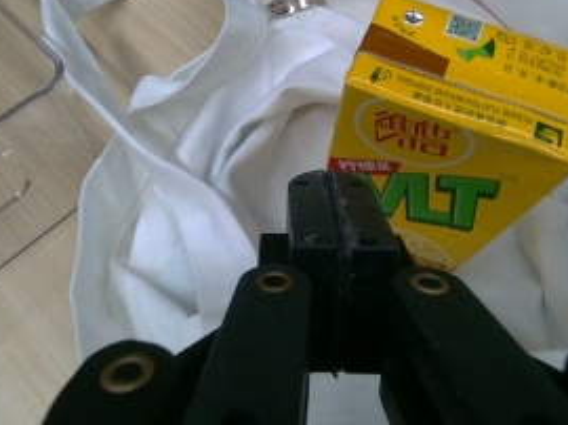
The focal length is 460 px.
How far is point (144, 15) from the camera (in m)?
0.287
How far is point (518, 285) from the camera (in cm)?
19.8
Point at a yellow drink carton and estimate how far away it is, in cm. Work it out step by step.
Location: (463, 112)
Opposite edges: (341, 107), (562, 178)
Size in pixels = sqrt((562 - 341)^2 + (178 - 107)^2) = 232 px
Real size ≈ 6.1 cm
Depth = focal length * real size / size in pixels = 460 * 6.1 / 232 = 12.1 cm
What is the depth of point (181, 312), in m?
0.156
